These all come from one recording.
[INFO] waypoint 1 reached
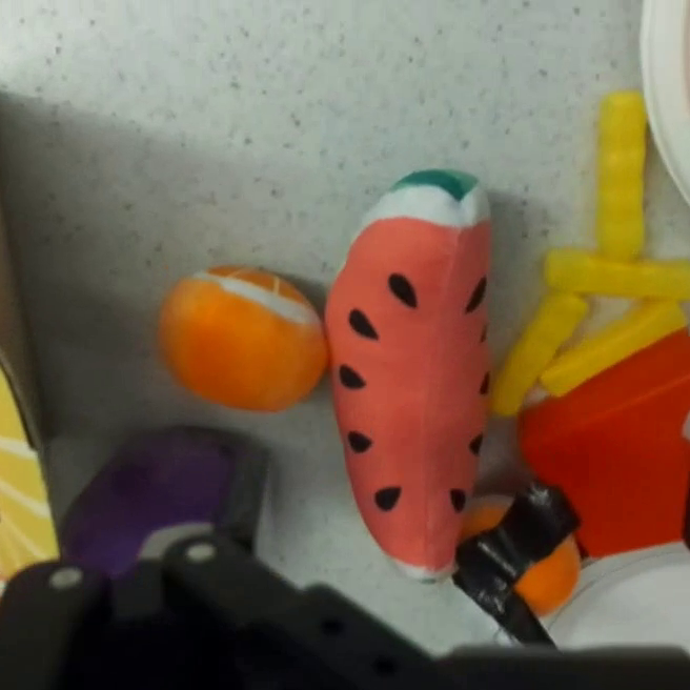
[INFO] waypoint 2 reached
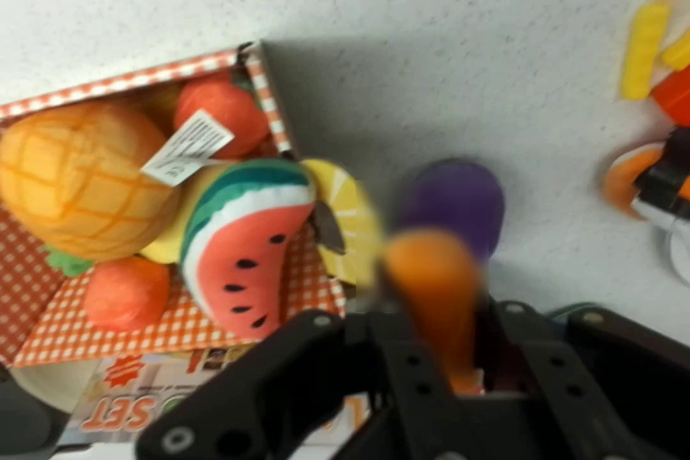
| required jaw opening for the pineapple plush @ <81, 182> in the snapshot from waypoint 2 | 6.5 cm |
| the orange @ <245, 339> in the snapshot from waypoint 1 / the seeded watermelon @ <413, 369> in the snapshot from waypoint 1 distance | 5.3 cm |
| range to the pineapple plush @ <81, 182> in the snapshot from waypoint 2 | 20.7 cm |
